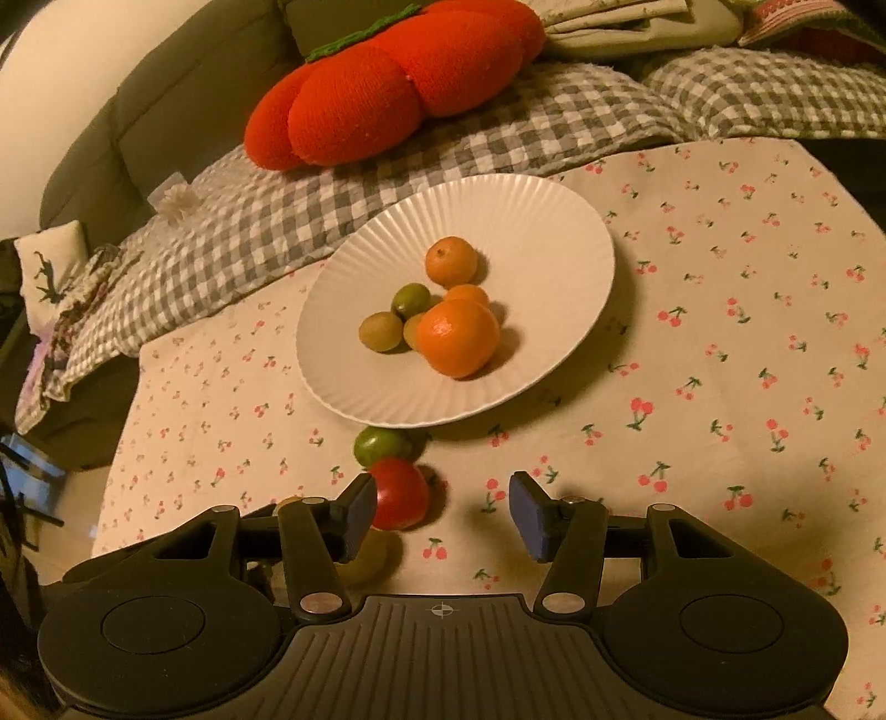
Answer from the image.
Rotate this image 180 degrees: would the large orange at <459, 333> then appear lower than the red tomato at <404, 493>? yes
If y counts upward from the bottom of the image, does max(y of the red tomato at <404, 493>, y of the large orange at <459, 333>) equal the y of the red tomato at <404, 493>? no
